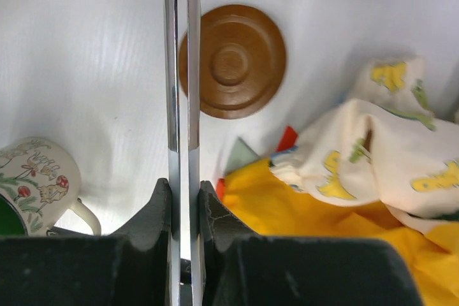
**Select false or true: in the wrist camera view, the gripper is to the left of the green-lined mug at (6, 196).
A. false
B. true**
A

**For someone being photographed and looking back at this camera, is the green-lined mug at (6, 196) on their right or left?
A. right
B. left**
A

